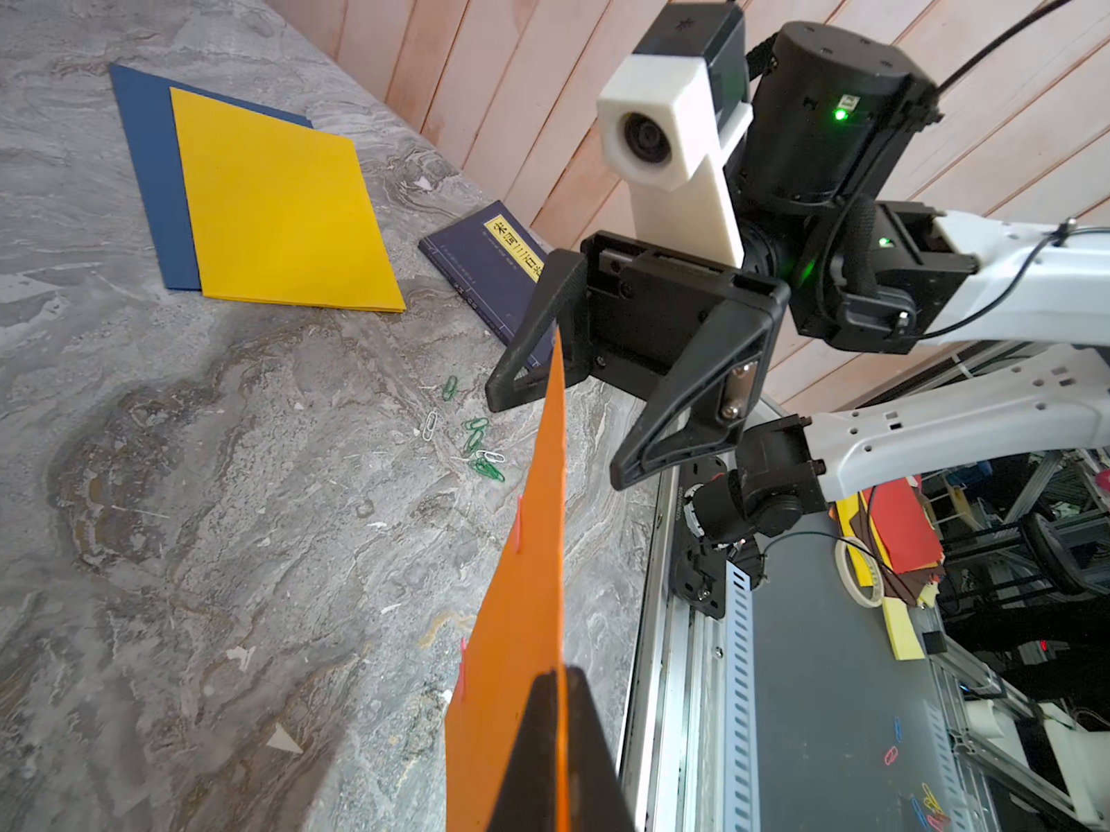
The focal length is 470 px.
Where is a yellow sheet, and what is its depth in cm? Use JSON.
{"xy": [286, 235], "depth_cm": 39.0}
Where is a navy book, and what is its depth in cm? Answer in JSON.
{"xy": [485, 252], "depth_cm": 50.4}
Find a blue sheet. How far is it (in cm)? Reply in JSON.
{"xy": [143, 93], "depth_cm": 37.6}
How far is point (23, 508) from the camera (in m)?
0.235
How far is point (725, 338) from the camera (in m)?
0.174
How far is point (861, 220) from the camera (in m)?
0.227
